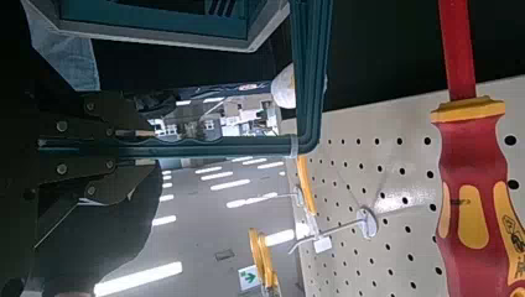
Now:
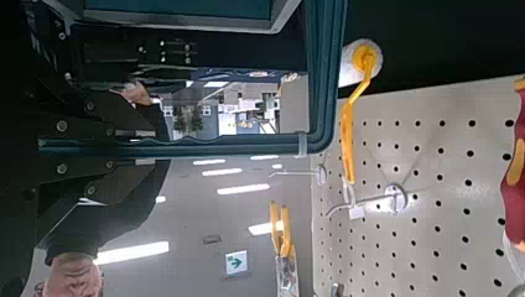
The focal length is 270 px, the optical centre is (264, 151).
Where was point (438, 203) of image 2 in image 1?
[408, 229]
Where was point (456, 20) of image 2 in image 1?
[399, 27]
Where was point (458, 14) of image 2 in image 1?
[401, 21]
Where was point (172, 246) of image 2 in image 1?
[185, 266]
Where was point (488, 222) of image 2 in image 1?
hidden
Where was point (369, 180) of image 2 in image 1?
[341, 201]
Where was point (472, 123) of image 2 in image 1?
[427, 140]
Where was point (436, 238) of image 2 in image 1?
[410, 267]
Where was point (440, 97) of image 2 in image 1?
[393, 112]
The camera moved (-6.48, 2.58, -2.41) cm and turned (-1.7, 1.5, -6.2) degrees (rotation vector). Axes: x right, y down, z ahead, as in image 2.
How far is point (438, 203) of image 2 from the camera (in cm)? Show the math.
Match in image 1: (408, 229)
Lens distortion: small
Without the rotation = (408, 229) rotated by (1.7, -1.5, 6.2) degrees = (389, 234)
Shift in x = 389 - 438 = -49 px
Pixels from centre = 389 - 264 = 125 px
Depth = (focal length × move right - pixels from centre × move ahead) / shift = (270 × (-6.48) - 125 × (-2.41)) / (-49) = (-1749.6 - (-301.25)) / (-49) = -1448.35 / (-49) = 29.6 cm
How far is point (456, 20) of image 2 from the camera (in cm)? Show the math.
Match in image 1: (399, 27)
Lens distortion: small
Without the rotation = (399, 27) rotated by (1.7, -1.5, 6.2) degrees = (405, 34)
Shift in x = 405 - 456 = -51 px
Pixels from centre = 405 - 264 = 141 px
Depth = (focal length × move right - pixels from centre × move ahead) / shift = (270 × (-6.48) - 141 × (-2.41)) / (-51) = (-1749.6 - (-339.81)) / (-51) = -1409.79 / (-51) = 27.6 cm
